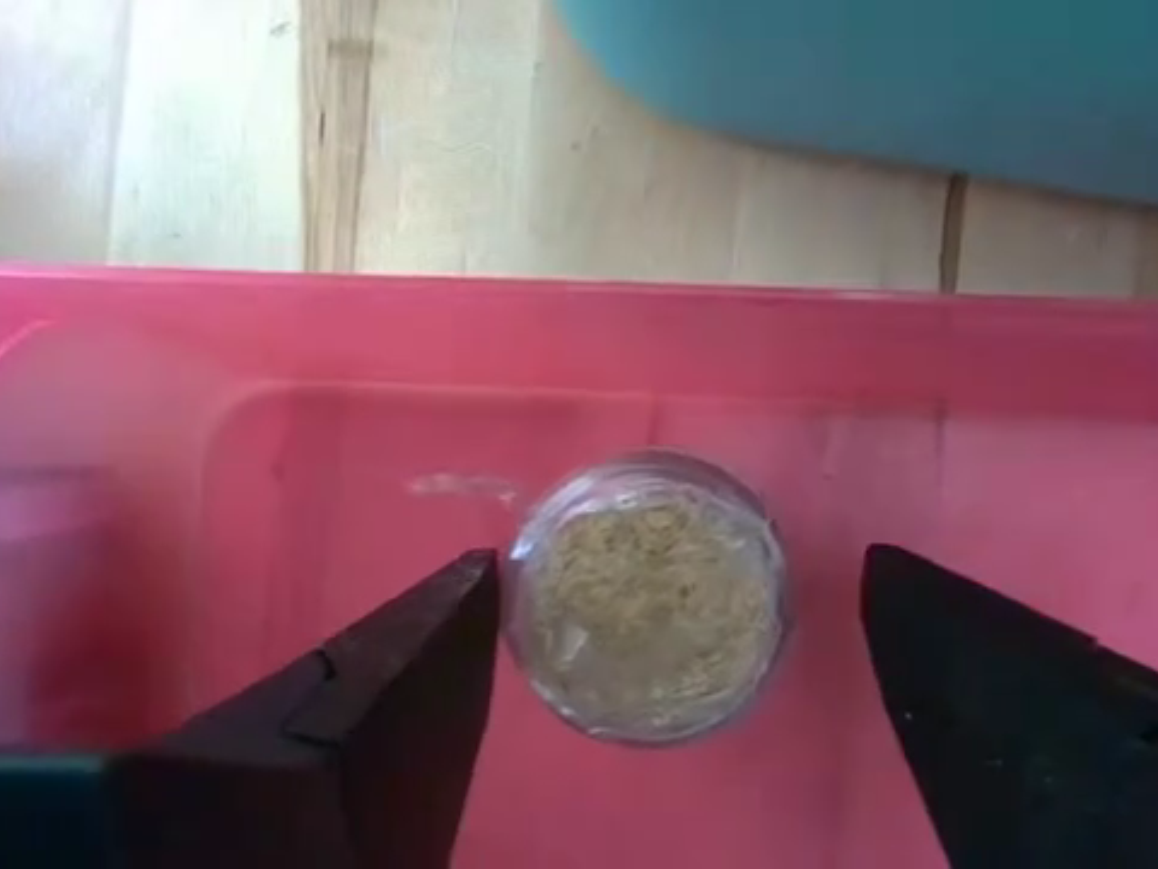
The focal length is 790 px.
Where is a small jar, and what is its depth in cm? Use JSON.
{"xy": [645, 578], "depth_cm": 9.5}
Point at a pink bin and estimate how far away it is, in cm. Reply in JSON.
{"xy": [319, 426], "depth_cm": 15.9}
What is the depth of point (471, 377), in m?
0.154
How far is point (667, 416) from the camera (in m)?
0.153
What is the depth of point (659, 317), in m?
0.111
